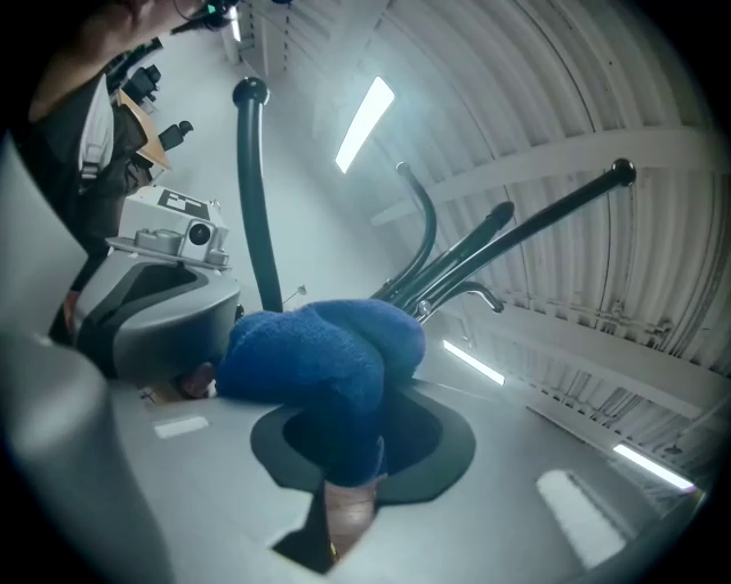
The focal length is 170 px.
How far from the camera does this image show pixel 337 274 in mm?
2801

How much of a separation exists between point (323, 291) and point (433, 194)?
6.981 feet

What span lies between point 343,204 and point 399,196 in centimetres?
89.7

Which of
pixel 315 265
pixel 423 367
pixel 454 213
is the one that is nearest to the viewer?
pixel 454 213

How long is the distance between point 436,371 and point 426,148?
4484mm

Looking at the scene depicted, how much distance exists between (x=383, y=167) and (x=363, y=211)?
2.613 feet

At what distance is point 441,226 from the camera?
1.971 meters

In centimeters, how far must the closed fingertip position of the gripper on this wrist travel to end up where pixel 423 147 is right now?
198.7

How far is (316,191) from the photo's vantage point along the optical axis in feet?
7.823

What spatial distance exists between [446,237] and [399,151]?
1183 mm

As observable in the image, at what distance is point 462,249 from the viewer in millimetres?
166

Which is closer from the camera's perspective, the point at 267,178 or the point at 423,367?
the point at 267,178

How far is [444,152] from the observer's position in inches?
48.62

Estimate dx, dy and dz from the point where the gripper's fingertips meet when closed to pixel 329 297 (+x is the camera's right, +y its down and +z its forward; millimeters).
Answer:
(-659, 75, 2746)

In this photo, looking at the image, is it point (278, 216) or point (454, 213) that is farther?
point (278, 216)

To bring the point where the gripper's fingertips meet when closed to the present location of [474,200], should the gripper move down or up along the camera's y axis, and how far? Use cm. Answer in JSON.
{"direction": "up", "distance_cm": 89.1}

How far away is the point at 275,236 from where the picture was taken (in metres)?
2.365

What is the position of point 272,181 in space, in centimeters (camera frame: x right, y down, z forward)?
(-145.3, -162.0, 214.6)

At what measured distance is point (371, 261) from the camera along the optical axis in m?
2.919

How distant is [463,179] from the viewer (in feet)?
3.531

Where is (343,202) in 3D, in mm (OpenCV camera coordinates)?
(-410, -1380, 2543)

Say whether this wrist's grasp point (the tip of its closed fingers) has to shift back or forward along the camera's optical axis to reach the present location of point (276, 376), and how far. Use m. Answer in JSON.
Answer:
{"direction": "back", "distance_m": 0.043}

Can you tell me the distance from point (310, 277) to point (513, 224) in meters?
2.677

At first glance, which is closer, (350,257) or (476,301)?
(476,301)

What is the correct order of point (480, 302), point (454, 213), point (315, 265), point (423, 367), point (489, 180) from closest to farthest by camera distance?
point (489, 180) < point (454, 213) < point (480, 302) < point (315, 265) < point (423, 367)

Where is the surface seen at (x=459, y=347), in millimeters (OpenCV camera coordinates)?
(1454, 932, 2515)

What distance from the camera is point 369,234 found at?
2.788 m
